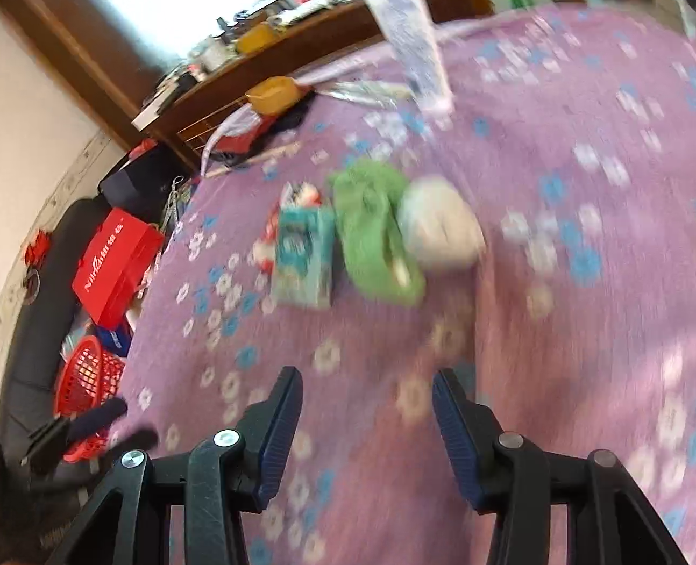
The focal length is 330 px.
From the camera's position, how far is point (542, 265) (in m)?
0.193

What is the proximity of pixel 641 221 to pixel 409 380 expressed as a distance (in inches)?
8.14

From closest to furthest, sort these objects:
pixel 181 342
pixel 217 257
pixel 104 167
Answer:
pixel 181 342
pixel 217 257
pixel 104 167

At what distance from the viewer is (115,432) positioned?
310mm

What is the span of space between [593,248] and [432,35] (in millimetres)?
248

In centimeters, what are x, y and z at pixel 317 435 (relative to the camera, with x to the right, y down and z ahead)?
(-2.2, 10.4, 20.7)

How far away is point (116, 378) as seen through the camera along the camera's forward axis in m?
0.376

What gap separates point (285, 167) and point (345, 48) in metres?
0.513

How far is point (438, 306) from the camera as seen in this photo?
215mm

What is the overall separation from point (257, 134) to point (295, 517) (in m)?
0.452

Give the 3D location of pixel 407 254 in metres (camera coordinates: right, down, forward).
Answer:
(0.036, -0.017, 0.195)

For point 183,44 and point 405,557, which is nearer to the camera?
point 405,557

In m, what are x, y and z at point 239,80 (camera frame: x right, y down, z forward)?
(-0.322, -0.583, 0.792)

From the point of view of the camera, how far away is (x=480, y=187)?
0.813ft

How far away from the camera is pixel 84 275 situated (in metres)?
0.892

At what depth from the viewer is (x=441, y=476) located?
0.521 ft

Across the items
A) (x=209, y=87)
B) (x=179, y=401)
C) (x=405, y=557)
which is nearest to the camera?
(x=405, y=557)

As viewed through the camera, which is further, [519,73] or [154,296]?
[154,296]

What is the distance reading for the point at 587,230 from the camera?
187 millimetres

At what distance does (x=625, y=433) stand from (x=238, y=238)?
0.399 meters

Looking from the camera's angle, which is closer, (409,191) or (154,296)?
(409,191)

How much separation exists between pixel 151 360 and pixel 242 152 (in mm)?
299

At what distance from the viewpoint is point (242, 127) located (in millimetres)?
438
